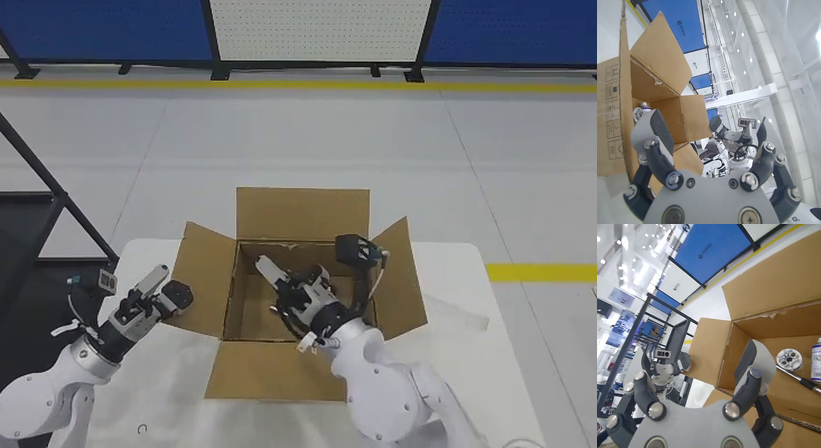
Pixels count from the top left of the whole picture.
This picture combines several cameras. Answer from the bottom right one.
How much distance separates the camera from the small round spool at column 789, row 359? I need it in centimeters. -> 28.5 cm
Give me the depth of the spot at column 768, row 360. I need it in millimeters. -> 80 mm
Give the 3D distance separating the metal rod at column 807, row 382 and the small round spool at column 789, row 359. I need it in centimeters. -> 7.1 cm
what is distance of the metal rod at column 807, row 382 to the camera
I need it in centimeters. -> 26.6 cm
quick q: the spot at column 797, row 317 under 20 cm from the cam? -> No
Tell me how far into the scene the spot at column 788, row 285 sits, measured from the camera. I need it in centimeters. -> 22.4 cm
